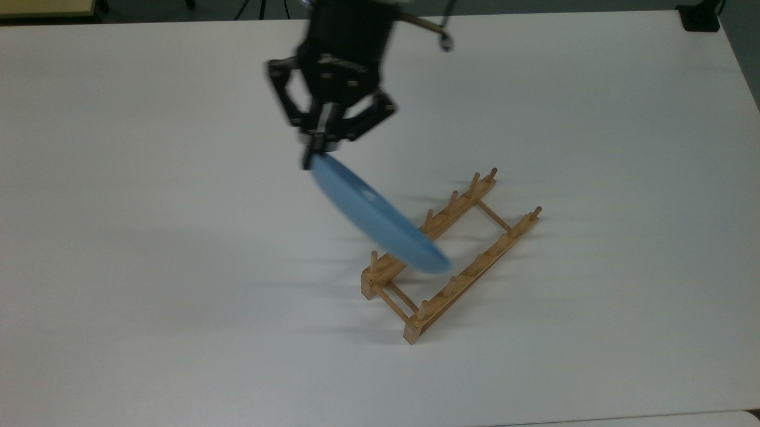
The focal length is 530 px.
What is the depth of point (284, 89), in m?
0.48
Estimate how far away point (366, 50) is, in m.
0.45
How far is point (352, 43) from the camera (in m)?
0.45
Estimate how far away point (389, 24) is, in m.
0.45
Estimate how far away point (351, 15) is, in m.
0.43
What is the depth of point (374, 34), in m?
0.45
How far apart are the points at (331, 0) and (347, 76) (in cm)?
7.0
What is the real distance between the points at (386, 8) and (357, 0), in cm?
3.0
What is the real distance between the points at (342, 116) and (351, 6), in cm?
10.2
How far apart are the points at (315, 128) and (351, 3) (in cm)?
12.2
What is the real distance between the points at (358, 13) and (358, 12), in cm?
0.1
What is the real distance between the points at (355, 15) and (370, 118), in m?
0.10
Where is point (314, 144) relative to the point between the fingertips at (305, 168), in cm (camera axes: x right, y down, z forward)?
1.1, -2.2, -1.3
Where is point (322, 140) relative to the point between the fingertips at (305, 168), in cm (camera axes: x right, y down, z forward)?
2.0, -2.5, -2.0
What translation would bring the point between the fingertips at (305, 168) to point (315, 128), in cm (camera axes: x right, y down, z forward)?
1.4, -3.5, -3.2
